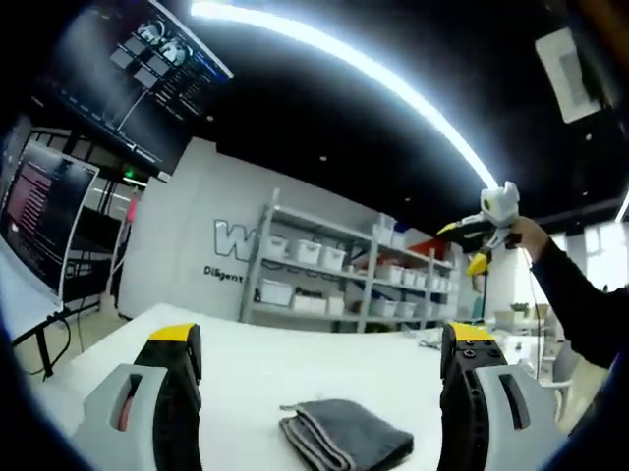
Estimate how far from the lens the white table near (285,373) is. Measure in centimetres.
52.9 centimetres
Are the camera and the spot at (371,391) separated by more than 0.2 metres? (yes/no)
Yes
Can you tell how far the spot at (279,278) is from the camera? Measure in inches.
113.0 inches
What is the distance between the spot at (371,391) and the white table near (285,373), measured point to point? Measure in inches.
10.3 inches
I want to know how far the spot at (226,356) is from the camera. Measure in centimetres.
53.4 centimetres
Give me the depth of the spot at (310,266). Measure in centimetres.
239.3 centimetres
